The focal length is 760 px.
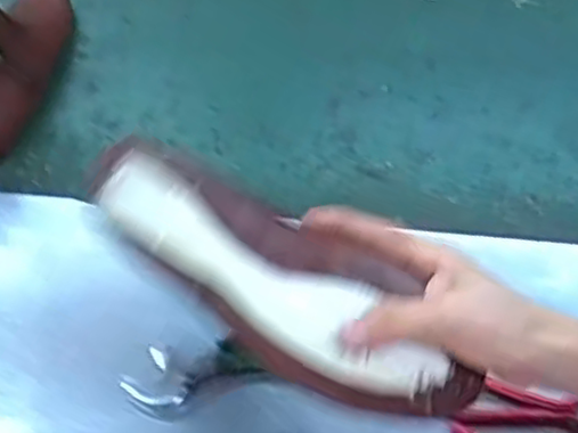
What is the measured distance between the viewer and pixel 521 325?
418 mm

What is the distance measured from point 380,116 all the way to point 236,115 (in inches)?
5.99

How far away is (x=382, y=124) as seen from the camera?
787 millimetres

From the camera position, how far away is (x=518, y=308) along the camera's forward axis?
0.424 meters

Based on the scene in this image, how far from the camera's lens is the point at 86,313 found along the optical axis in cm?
65.1

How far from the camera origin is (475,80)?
814 mm

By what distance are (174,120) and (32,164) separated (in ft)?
0.499

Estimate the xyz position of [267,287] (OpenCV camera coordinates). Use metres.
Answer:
(-0.013, 0.039, 0.438)

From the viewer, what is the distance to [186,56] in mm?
838

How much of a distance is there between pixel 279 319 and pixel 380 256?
0.229ft

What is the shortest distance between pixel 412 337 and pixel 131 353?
286 millimetres

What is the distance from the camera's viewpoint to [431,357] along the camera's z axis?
0.431 m

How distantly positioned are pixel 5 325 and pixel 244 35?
409 millimetres

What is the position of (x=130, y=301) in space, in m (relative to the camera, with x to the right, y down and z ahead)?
(-0.134, 0.070, 0.651)

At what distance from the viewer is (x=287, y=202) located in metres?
0.740

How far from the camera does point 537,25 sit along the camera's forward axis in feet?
2.838

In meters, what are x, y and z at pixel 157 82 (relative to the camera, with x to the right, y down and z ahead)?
(-0.146, -0.149, 0.823)
